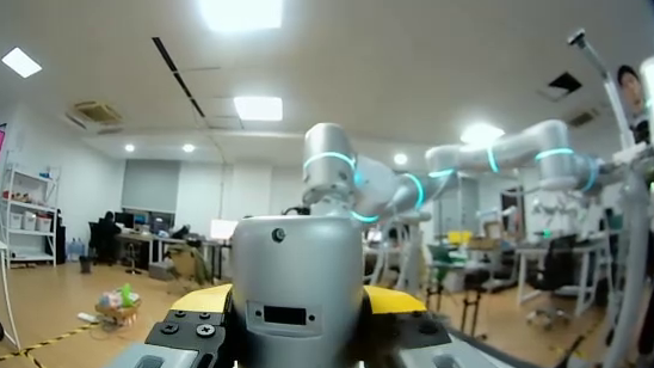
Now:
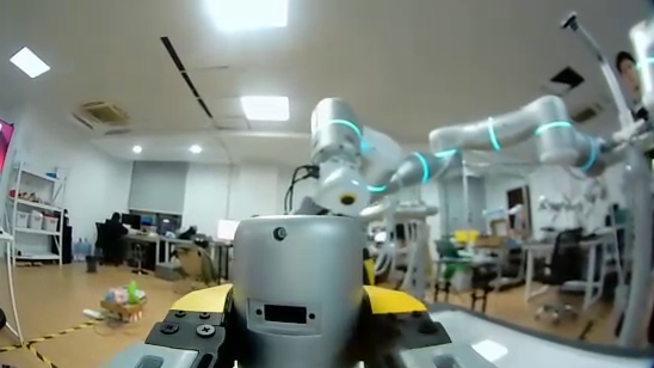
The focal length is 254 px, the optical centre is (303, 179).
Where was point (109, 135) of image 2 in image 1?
[101, 134]
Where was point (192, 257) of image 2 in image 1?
[185, 257]
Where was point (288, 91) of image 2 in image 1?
[281, 92]
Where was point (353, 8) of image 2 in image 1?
[349, 10]
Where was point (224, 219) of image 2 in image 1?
[218, 218]
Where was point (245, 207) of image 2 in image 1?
[238, 206]
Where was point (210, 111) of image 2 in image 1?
[203, 111]
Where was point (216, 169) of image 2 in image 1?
[209, 167]
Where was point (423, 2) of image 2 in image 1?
[421, 6]
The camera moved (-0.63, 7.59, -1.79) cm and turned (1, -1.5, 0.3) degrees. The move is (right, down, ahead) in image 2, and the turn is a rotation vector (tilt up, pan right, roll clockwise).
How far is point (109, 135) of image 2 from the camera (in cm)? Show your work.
Match in image 1: (101, 134)
Lens distortion: too large to triangulate
Depth: about 375.0 cm
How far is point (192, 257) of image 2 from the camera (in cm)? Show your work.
Match in image 1: (185, 257)
Lens distortion: too large to triangulate
Depth: about 316.3 cm
